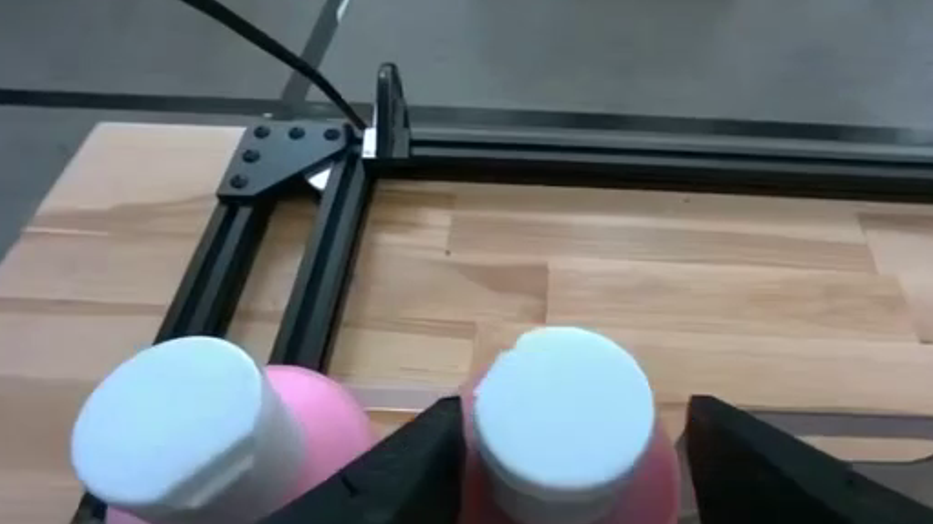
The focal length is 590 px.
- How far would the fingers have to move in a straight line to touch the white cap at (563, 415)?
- Around 2.4 centimetres.
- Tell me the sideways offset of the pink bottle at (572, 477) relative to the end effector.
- Left: 0.3 centimetres.
